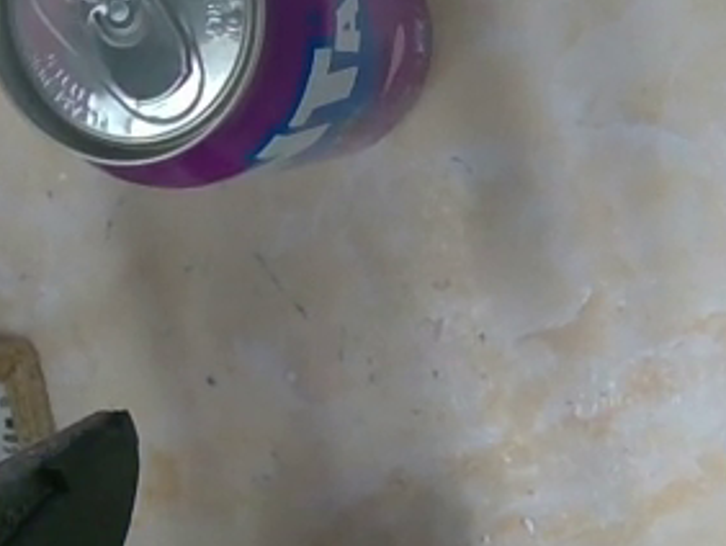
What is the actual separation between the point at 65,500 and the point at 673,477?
20.3cm

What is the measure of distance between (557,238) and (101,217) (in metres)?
0.139

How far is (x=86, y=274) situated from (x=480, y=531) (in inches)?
5.72

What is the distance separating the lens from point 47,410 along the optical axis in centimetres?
33.4

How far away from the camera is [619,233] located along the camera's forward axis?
27.5cm

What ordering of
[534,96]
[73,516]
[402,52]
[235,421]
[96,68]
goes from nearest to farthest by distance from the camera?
[73,516] < [96,68] < [402,52] < [534,96] < [235,421]

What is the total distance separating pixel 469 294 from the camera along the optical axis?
290mm

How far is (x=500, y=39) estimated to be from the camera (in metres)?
0.275

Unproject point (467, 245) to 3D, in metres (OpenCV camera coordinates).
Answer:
(0.030, -0.008, 0.288)

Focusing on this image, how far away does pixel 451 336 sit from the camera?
294mm

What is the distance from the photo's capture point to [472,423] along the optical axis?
0.297 metres

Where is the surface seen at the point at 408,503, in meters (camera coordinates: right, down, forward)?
(0.014, 0.070, 0.307)

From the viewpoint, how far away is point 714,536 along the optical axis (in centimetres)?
28.2

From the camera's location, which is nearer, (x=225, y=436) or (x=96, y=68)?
(x=96, y=68)

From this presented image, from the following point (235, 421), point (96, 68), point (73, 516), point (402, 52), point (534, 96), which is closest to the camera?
point (73, 516)

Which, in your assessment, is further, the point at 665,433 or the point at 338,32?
the point at 665,433

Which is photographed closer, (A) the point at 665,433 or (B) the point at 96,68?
(B) the point at 96,68

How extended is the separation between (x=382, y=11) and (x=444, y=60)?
61 millimetres

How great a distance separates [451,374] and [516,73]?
88mm

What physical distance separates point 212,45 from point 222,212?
13.1cm

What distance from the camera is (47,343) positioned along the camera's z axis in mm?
331

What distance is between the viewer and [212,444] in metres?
0.321

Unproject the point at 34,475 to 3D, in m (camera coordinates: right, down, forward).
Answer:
(-0.037, 0.023, 0.119)
